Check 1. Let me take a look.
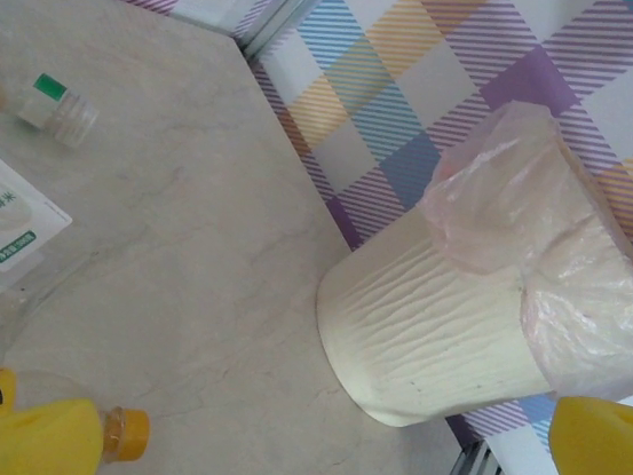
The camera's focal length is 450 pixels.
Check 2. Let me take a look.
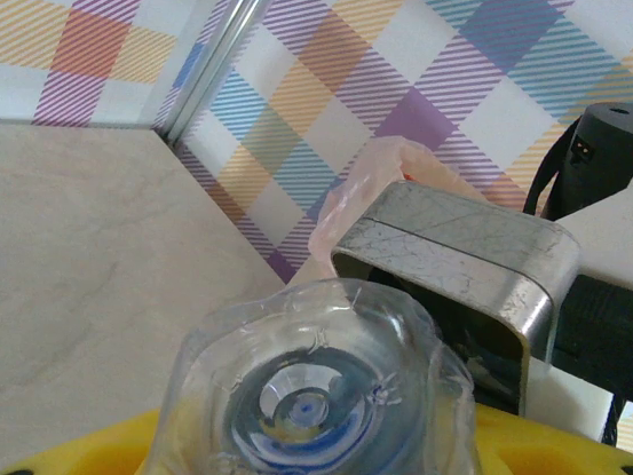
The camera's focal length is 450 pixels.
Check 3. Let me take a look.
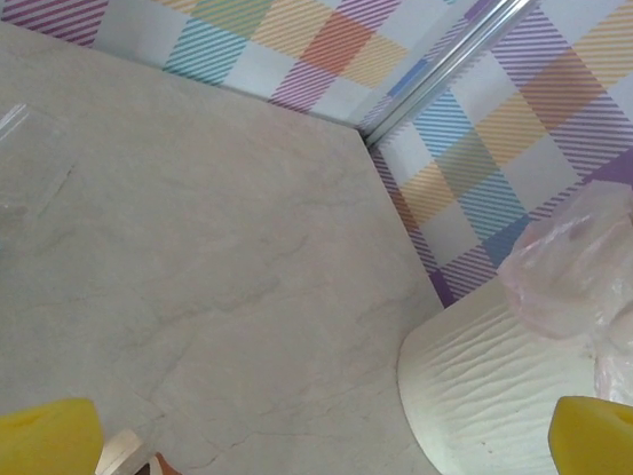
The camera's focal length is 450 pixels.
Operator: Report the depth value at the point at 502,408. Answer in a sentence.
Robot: Relative to the camera, the point at 502,408 sits at a depth of 16.9 inches.
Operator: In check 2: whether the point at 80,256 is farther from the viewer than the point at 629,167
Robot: yes
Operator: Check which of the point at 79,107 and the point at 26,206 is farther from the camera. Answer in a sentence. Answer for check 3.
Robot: Of the point at 79,107 and the point at 26,206, the more distant from the viewpoint is the point at 79,107.
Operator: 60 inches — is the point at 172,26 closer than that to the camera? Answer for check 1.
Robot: yes
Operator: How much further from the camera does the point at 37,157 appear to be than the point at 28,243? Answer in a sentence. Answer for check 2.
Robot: The point at 37,157 is farther from the camera than the point at 28,243 by 3.8 inches.
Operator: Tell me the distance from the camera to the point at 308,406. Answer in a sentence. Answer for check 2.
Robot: Relative to the camera, the point at 308,406 sits at a depth of 2.4 inches.
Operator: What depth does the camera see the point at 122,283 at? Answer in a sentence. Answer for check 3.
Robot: From the lens, the point at 122,283 is about 15.3 inches away.
